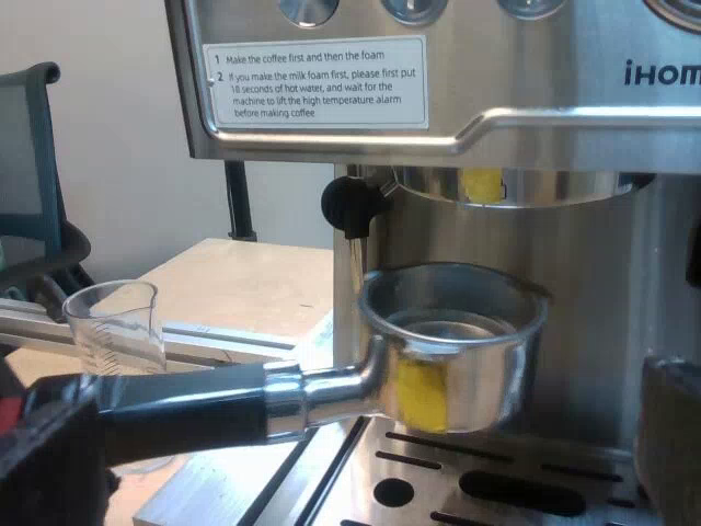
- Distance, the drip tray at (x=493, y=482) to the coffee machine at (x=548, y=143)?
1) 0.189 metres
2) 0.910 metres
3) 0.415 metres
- 1)
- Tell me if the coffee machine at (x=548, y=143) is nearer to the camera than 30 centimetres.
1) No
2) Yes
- 2)
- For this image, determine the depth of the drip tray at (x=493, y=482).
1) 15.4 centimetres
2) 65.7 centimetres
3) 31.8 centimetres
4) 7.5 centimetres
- 3)
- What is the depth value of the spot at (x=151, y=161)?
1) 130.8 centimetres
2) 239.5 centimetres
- 1)
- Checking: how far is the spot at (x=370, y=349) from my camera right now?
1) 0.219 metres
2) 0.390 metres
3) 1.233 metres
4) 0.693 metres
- 1)
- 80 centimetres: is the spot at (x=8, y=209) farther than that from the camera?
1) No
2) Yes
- 2)
